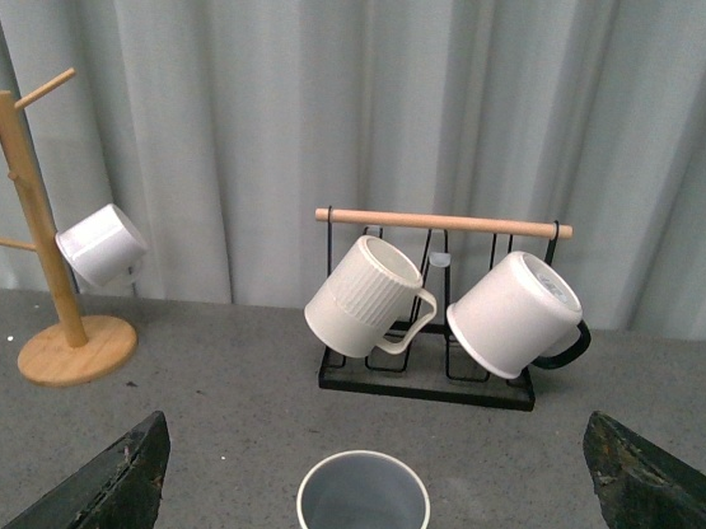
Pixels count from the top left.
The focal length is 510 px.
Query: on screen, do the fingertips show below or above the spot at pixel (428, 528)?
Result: above
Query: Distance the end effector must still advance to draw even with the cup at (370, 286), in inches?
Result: about 13.2 inches
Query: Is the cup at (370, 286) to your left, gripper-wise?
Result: no
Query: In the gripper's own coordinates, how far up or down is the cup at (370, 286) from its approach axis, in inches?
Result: down by 5.6 inches
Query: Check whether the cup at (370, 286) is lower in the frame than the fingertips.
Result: no
